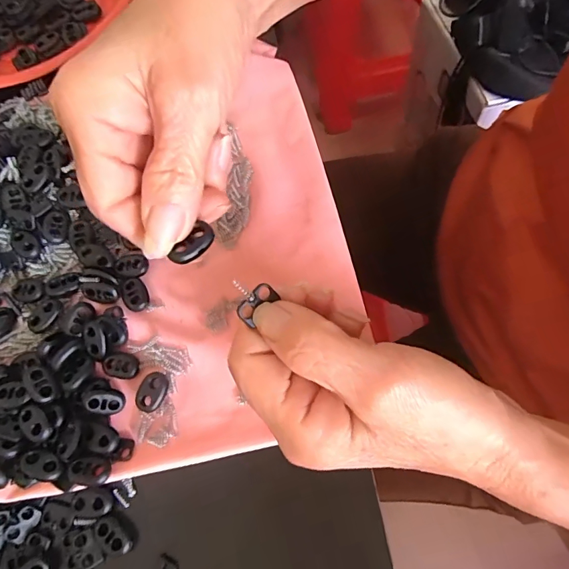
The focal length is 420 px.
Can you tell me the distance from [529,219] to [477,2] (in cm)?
48.7

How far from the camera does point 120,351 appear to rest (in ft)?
0.80

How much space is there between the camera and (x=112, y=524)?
0.22 meters

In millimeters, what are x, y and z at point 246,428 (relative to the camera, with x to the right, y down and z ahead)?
(-20, 76, 223)

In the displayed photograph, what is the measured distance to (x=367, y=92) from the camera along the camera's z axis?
3.445 feet

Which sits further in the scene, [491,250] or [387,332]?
[387,332]

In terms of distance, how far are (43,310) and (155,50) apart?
16.3 cm

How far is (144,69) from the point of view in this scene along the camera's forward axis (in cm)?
15.4

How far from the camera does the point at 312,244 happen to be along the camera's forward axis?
0.25 metres

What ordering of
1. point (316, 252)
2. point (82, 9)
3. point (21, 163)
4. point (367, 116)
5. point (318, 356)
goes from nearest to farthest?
point (318, 356) → point (316, 252) → point (21, 163) → point (82, 9) → point (367, 116)

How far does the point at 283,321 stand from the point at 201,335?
0.10 metres

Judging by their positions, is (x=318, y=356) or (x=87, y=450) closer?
(x=318, y=356)

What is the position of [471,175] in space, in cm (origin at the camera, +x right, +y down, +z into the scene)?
(16.2, -9.5, 36.6)

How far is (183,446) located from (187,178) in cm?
14.1

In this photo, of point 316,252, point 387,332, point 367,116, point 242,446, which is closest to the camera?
point 242,446

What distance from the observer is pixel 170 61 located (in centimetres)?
15.2

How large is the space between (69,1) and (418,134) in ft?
2.12

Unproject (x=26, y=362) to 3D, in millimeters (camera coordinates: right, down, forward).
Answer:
(-148, 45, 241)

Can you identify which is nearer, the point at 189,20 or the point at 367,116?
the point at 189,20

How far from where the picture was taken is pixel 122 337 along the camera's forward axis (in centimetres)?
24.6

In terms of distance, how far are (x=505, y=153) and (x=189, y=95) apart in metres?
0.28

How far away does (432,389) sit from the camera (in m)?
0.15

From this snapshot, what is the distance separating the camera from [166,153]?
0.16 m
